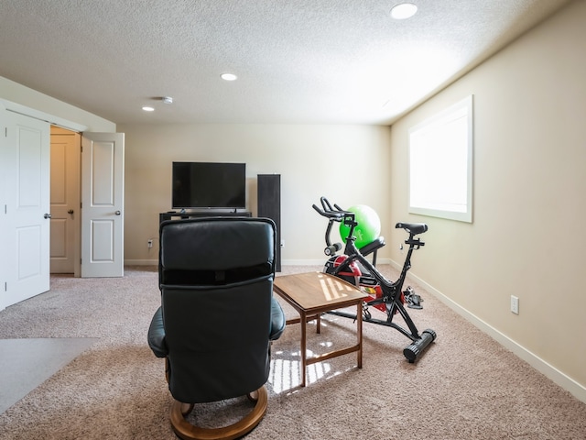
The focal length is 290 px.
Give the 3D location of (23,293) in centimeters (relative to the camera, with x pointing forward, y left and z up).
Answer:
(331, 306, -84)

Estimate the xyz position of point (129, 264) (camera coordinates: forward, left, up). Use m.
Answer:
(4.98, 2.79, -0.76)

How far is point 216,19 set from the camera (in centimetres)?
206

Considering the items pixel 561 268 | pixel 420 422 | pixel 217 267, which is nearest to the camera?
pixel 217 267

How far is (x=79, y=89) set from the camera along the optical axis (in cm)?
335

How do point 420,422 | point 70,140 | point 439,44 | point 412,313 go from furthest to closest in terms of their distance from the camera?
point 70,140 > point 412,313 > point 439,44 > point 420,422

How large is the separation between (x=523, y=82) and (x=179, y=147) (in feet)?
15.0

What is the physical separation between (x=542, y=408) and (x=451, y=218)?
186 cm

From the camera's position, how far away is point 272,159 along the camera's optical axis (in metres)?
5.00

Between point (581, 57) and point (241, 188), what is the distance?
3.95 m

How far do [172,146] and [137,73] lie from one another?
2.07 m

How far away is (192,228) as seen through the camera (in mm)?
1214

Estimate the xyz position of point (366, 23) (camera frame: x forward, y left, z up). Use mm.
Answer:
(2066, -522, 1390)

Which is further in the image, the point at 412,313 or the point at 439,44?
the point at 412,313

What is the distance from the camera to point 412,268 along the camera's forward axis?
13.6 ft

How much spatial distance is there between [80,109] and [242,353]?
14.6 ft

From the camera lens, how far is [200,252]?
1216 millimetres

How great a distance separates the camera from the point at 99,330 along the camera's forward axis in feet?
8.31

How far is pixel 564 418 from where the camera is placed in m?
1.52

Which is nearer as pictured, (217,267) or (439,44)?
(217,267)

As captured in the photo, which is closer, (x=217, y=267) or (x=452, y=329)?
(x=217, y=267)

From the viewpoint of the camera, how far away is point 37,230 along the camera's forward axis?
11.5 feet

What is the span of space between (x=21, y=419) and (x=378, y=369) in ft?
6.62
